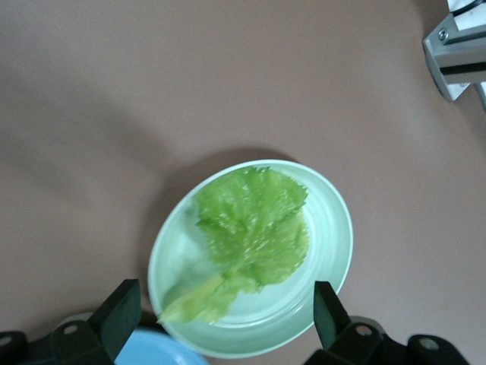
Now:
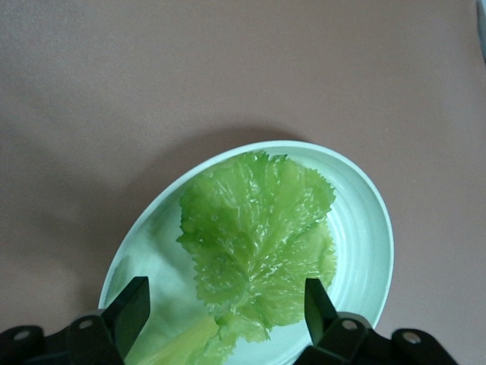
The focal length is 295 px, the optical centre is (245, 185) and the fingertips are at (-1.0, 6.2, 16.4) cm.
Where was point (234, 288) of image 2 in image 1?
[233, 254]
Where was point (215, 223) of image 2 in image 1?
[220, 214]
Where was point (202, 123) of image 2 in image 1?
[214, 146]
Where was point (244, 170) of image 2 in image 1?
[238, 179]
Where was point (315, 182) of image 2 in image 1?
[288, 186]
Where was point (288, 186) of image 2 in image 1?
[270, 188]
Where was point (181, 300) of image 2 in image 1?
[200, 262]
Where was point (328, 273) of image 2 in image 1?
[302, 248]
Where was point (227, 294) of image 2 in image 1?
[228, 258]
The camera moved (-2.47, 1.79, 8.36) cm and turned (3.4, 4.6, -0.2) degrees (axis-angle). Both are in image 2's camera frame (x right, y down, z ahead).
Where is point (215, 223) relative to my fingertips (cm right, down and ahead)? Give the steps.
Same point in image 1: (220, 214)
Lens distortion: small
Without the rotation = (220, 214) rotated by (-3.4, -4.6, 0.2) degrees = (196, 232)
Disparity in x = 196 − 215 = -19 px
Pixels from centre = 196 − 245 = -49 px
Depth = (focal length × move right − pixels from centre × move ahead) / disparity = (295 × (-2.47) − (-49) × 8.36) / (-19) = (-728.65 − (-409.64)) / (-19) = -319.01 / (-19) = 16.8 cm
Right of the camera = (x − centre x) × depth / focal length = (215 − 245) × 16.8 / 295 = -1.7 cm
Down from the camera = (y − centre y) × depth / focal length = (223 − 185) × 16.8 / 295 = 2.2 cm
From the fingertips = (right, down, depth) − fingertips = (-1.7, 2.2, 16.8) − (-1.0, 6.2, 16.4) = (-0.7, -4.0, 0.4) cm
Between the fingers? no
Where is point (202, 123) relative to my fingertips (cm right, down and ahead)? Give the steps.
Same point in image 1: (214, 146)
Lens distortion: small
Without the rotation = (214, 146) rotated by (-3.4, -4.6, 0.2) degrees = (190, 163)
Disparity in y = 163 − 123 = 40 px
Pixels from centre = 163 − 185 = -22 px
Depth = (focal length × move down − pixels from centre × move ahead) / disparity = (295 × 1.79 − (-22) × 8.36) / 40 = (528.05 − (-183.92)) / 40 = 711.97 / 40 = 17.8 cm
Right of the camera = (x − centre x) × depth / focal length = (202 − 245) × 17.8 / 295 = -2.6 cm
Down from the camera = (y − centre y) × depth / focal length = (123 − 185) × 17.8 / 295 = -3.7 cm
From the fingertips = (right, down, depth) − fingertips = (-2.6, -3.7, 17.8) − (-1.0, 6.2, 16.4) = (-1.6, -9.9, 1.4) cm
Between the fingers? no
